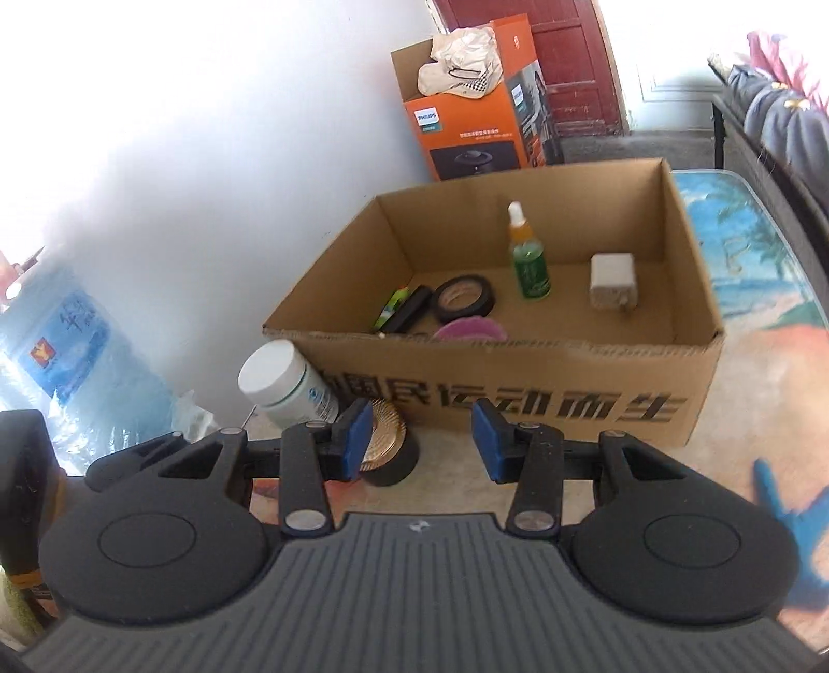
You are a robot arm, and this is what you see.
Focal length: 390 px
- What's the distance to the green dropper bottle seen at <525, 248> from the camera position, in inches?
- 13.2 in
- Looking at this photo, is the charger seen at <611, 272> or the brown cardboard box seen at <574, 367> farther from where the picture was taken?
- the charger
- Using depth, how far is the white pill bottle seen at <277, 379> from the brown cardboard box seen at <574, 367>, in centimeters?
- 18.5 cm
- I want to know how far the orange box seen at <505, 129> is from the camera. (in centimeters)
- 120.3 cm
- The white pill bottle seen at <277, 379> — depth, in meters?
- 0.247 m
